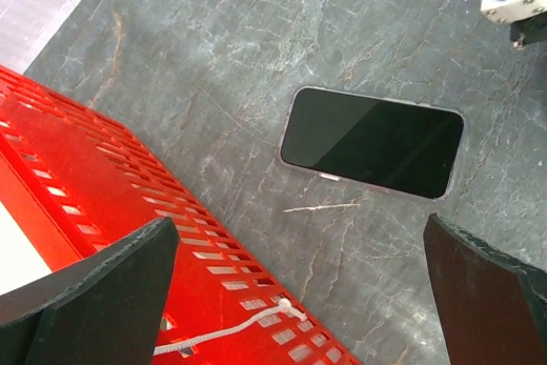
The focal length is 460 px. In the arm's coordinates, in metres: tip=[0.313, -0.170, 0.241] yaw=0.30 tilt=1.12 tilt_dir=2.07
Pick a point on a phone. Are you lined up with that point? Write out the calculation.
Phone: pixel (381, 143)
Where the gripper would land, going straight down: (416, 247)
Error right in the picture ≈ -0.022 m
Error up in the picture ≈ 0.083 m
Picture right, in the arm's axes = (cos(yaw), sin(yaw)) = (cos(0.30), sin(0.30)) = (0.955, 0.296)
Picture up, in the arm's axes = (-sin(yaw), cos(yaw)) = (-0.296, 0.955)
Move = error right × picture right + error up × picture up = -0.022 × (0.955, 0.296) + 0.083 × (-0.296, 0.955) = (-0.046, 0.073) m
Goal = tip + move = (0.313, -0.170) + (-0.046, 0.073) = (0.267, -0.097) m
Length of the move = √((-0.046)² + 0.073²) = 0.086 m
Lined up (within 0.02 m)? 0.086 ≥ 0.02, so no
